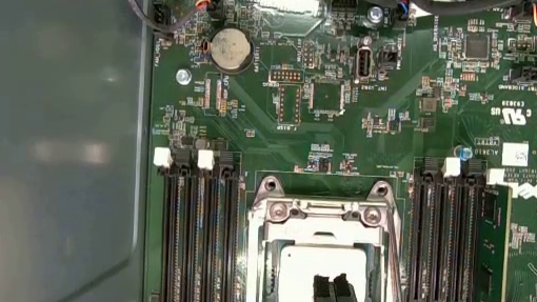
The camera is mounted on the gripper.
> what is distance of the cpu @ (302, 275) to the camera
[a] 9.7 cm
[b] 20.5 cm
[b] 20.5 cm
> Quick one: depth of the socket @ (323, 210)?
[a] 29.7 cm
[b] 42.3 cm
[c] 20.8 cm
[c] 20.8 cm
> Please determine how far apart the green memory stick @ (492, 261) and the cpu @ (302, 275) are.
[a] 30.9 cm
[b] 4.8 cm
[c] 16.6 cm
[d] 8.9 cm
[d] 8.9 cm
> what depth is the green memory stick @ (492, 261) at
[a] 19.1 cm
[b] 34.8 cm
[a] 19.1 cm
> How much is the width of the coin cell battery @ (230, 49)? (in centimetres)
2.0 cm
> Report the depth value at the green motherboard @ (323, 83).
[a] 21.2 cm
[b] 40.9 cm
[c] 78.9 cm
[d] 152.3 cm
[a] 21.2 cm
